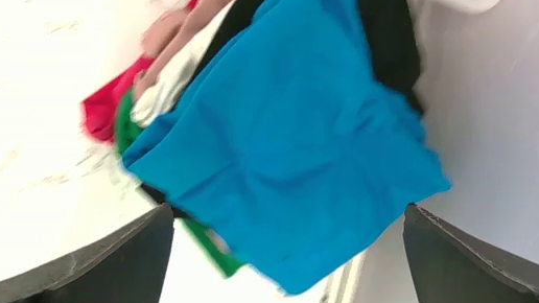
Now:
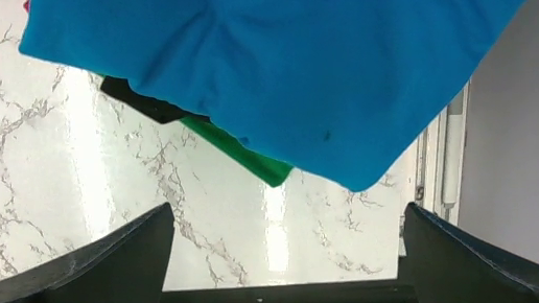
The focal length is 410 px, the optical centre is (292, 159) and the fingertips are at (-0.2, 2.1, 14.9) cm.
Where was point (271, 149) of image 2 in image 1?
[248, 257]
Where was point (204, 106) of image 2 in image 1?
[215, 220]
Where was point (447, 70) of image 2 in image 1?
[364, 231]
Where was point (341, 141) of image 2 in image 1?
[292, 262]
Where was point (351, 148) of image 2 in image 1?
[298, 266]
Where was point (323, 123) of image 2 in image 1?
[284, 248]
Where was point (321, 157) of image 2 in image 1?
[278, 268]
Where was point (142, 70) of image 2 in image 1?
[186, 190]
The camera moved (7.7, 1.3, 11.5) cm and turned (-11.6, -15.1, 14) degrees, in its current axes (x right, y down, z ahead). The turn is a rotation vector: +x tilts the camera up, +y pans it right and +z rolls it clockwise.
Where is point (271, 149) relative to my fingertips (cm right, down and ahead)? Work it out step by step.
Match in image 1: (248, 257)
Lens distortion: small
Corrected for the turn = (248, 257) rotated by (11.6, 15.1, -14) degrees = (370, 168)
Shift in x = 370 - 271 = 99 px
Pixels from centre = 370 - 292 = 78 px
Depth = (focal length * move right - pixels from centre * move ahead) / shift = (410 * 7.7 - 78 * 11.5) / 99 = (3157 - 897) / 99 = 2260 / 99 = 22.8 cm
Right of the camera = (x - centre x) * depth / focal length = (271 - 292) * 22.8 / 410 = -1.2 cm
Down from the camera = (y - centre y) * depth / focal length = (149 - 159) * 22.8 / 410 = -0.6 cm
From the fingertips = (right, down, depth) - fingertips = (-1.2, -0.6, 22.8) - (-0.2, 2.1, 14.9) = (-1.0, -2.7, 7.9) cm
Between the fingers? no
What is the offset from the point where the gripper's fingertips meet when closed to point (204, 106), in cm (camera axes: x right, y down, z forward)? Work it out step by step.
Match in image 1: (215, 220)
Lens distortion: small
Corrected for the turn = (215, 220) rotated by (11.6, 15.1, -14) degrees = (330, 140)
Shift in x = 330 - 204 = 126 px
Pixels from centre = 330 - 292 = 38 px
Depth = (focal length * move right - pixels from centre * move ahead) / shift = (410 * 7.7 - 38 * 11.5) / 126 = (3157 - 437) / 126 = 2720 / 126 = 21.6 cm
Right of the camera = (x - centre x) * depth / focal length = (204 - 292) * 21.6 / 410 = -4.6 cm
Down from the camera = (y - centre y) * depth / focal length = (106 - 159) * 21.6 / 410 = -2.8 cm
From the fingertips = (right, down, depth) - fingertips = (-4.6, -2.8, 21.6) - (-0.2, 2.1, 14.9) = (-4.4, -4.9, 6.7) cm
Between the fingers? no
